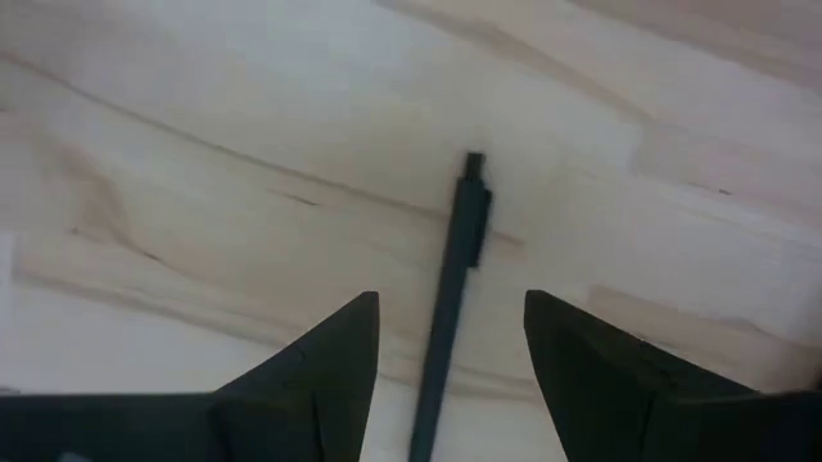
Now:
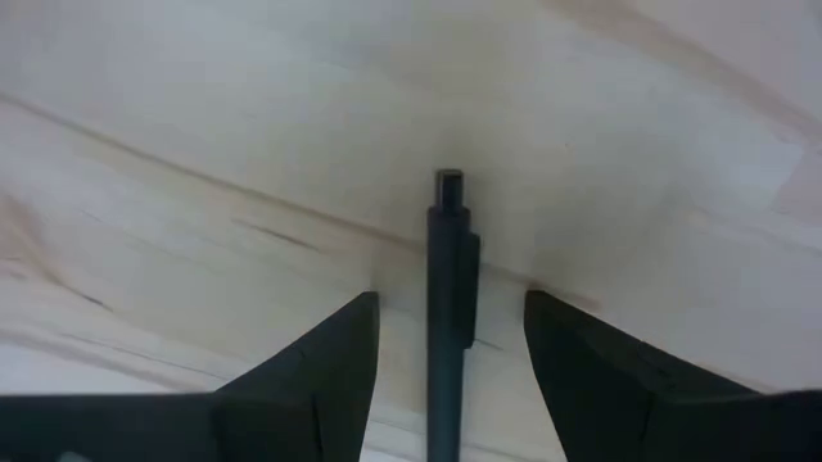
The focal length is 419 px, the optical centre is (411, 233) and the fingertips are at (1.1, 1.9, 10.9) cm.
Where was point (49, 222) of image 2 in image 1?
[125, 195]
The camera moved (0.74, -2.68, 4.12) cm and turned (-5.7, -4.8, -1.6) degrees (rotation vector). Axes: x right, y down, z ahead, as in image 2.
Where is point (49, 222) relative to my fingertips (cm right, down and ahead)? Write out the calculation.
In image 1: (125, 195)
Lens distortion: small
With the camera's turn undone = (125, 195) rotated by (5.7, 4.8, 1.6) degrees = (172, 148)
Shift in x = 172 - 49 = 123 px
Pixels from centre = 172 - 411 = -239 px
Depth = (focal length · move right - pixels from centre · move ahead) / shift = (419 · 0.74 - (-239) · 4.12) / 123 = (310.06 - (-984.68)) / 123 = 1294.74 / 123 = 10.5 cm
Right of the camera = (x - centre x) · depth / focal length = (49 - 411) · 10.5 / 419 = -9.1 cm
Down from the camera = (y - centre y) · depth / focal length = (222 - 233) · 10.5 / 419 = -0.3 cm
Offset = (right, down, depth) - fingertips = (-9.1, -0.3, 10.5) - (1.1, 1.9, 10.9) = (-10.2, -2.2, -0.4) cm
Is that point where the fingertips would close? no
